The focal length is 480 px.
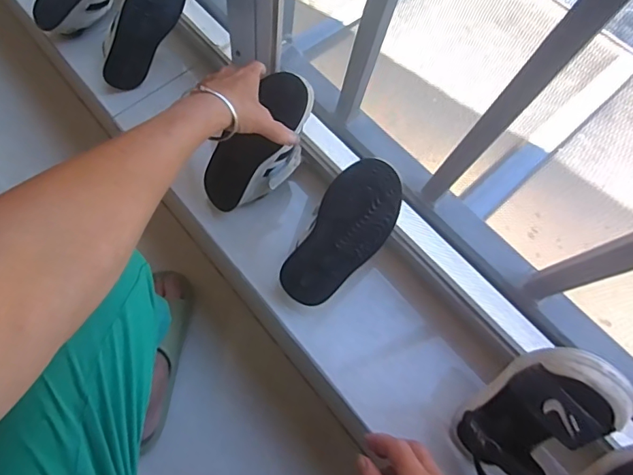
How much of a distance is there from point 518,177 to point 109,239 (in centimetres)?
109.9

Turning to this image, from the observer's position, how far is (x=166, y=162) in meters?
0.330

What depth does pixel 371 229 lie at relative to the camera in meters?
0.506

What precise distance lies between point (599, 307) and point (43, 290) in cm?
120.1

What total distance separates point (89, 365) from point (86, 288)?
0.214ft

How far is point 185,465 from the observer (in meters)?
0.709

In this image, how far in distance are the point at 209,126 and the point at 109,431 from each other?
0.236m

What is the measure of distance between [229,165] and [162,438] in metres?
0.415

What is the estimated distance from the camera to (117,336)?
0.324m

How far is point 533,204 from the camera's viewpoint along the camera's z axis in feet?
4.065

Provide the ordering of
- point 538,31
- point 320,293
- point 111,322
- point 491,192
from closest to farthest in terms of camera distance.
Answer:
point 111,322, point 320,293, point 491,192, point 538,31

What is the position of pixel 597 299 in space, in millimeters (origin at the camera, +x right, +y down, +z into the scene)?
(595, 121, 1173)

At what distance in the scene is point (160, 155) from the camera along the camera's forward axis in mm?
322

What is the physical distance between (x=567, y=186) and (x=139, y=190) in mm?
1228

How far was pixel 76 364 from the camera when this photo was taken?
299 millimetres

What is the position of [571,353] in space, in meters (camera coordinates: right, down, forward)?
(0.220, 0.097, 0.483)

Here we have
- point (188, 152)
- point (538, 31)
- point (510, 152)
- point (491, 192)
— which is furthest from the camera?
point (538, 31)

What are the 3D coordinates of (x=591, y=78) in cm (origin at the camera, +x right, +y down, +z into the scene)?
(76.4, -46.3, 144.2)

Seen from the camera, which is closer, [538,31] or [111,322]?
[111,322]

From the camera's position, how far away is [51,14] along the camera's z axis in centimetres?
61.6

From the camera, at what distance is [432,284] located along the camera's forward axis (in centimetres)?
60.9

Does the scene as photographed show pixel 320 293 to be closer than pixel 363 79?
No
